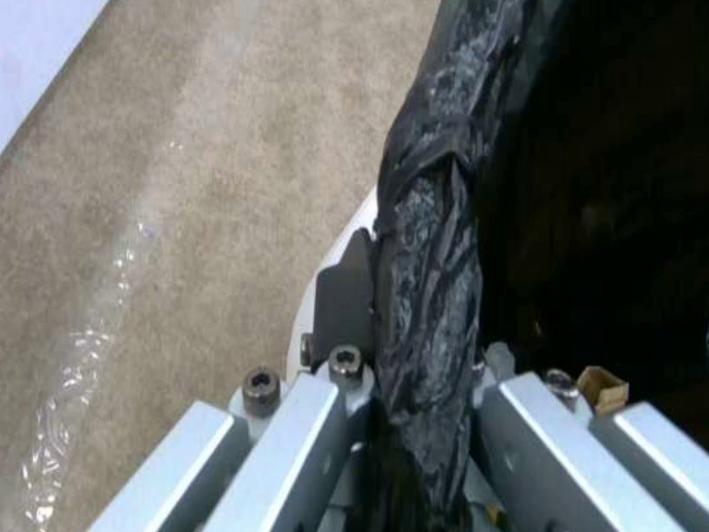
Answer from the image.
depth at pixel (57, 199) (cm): 46
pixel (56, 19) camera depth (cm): 50
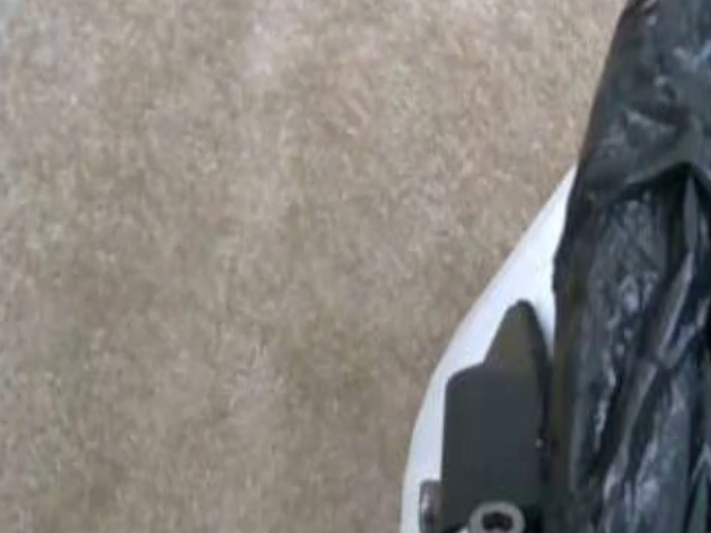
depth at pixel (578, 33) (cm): 49
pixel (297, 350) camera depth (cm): 38
